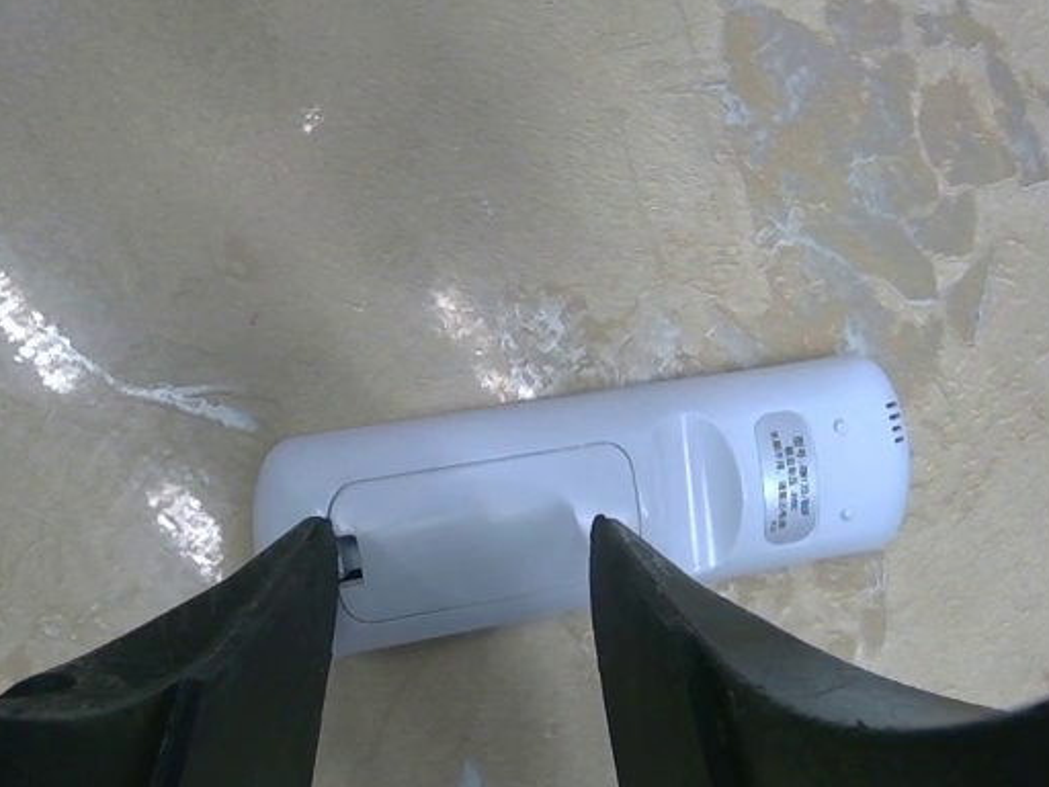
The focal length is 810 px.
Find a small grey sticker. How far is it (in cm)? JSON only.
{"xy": [785, 445], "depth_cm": 16.6}
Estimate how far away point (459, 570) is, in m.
0.16
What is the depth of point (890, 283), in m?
0.19
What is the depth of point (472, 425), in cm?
16.4
